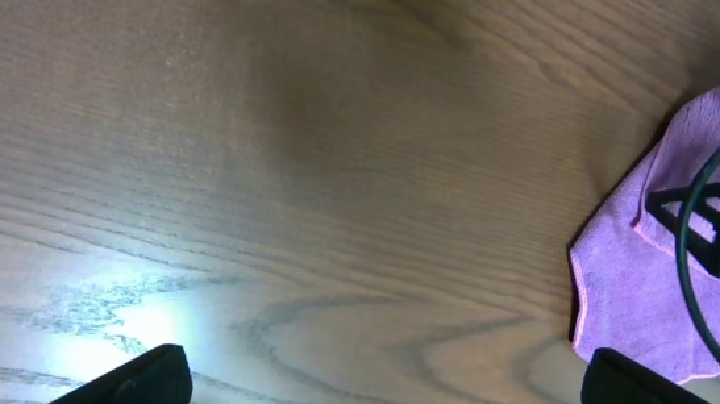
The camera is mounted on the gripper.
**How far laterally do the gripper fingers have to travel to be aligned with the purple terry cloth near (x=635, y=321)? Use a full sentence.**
The lateral offset of the purple terry cloth near (x=635, y=321) from the gripper fingertips is 22.0 cm right.

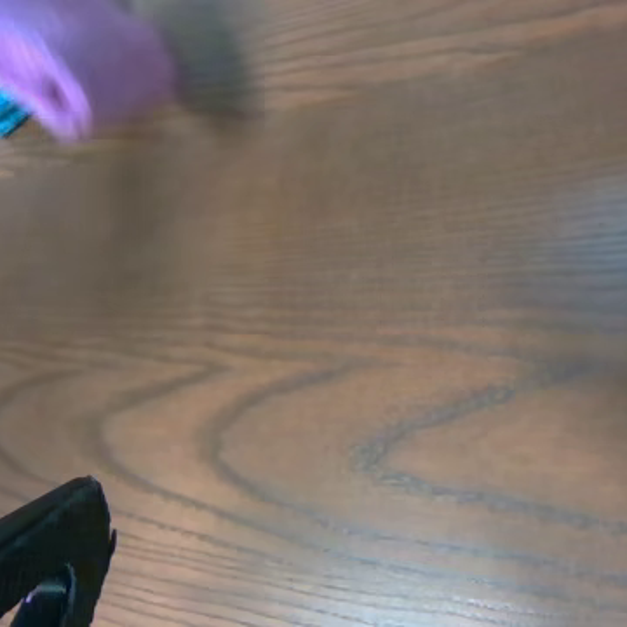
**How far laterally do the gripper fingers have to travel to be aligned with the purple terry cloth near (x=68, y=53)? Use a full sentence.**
The lateral offset of the purple terry cloth near (x=68, y=53) from the gripper fingertips is 15.9 cm left.

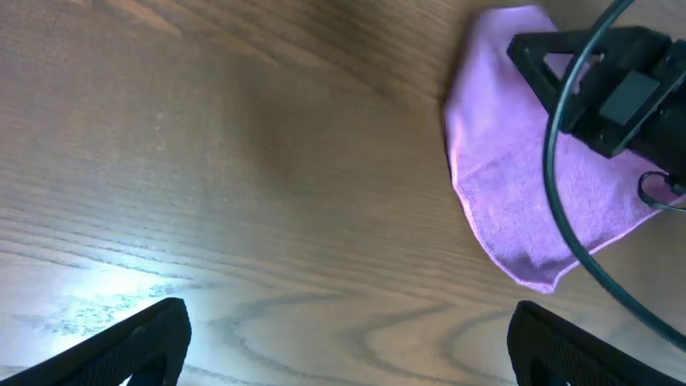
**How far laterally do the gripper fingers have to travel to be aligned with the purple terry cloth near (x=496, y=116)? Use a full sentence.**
The lateral offset of the purple terry cloth near (x=496, y=116) from the gripper fingertips is 15.0 cm right.

